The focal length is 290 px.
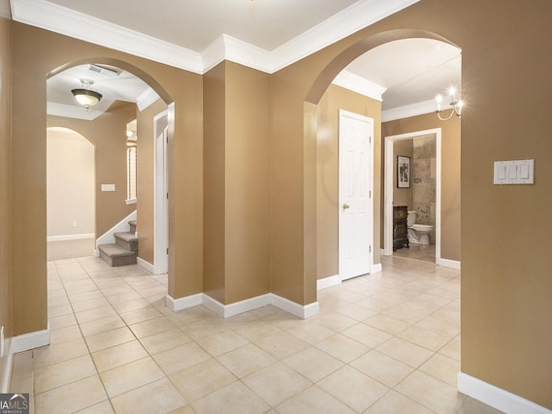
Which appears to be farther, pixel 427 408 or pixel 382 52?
pixel 382 52

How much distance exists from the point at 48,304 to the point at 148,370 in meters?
2.00

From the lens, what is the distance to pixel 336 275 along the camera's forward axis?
12.8 ft

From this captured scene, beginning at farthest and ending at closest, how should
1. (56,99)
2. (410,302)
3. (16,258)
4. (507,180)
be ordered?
1. (56,99)
2. (410,302)
3. (16,258)
4. (507,180)

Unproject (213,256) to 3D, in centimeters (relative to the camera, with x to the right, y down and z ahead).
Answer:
(-64, 51, 303)

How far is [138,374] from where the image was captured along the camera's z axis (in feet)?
6.36

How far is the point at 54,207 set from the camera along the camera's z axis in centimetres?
742

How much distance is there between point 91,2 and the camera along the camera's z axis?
2.29m

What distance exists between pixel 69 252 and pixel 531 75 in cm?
722

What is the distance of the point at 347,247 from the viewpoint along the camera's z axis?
4.05 metres

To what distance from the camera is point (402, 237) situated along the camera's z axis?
6251mm

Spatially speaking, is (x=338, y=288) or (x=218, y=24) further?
(x=338, y=288)

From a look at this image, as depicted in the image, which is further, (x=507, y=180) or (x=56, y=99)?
(x=56, y=99)

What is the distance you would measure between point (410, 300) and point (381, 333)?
0.98 metres

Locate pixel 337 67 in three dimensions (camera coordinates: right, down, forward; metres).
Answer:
(0.56, -1.27, 2.66)

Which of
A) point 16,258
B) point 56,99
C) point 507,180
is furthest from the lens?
point 56,99

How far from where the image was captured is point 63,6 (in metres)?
2.33

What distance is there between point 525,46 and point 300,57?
179cm

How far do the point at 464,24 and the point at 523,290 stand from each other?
1.54 m

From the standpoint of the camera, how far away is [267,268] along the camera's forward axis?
10.5ft

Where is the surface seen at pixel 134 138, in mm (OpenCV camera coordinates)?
(-3882, -1890, 8044)

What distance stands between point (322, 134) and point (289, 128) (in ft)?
2.78

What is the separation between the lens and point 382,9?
2.11 metres
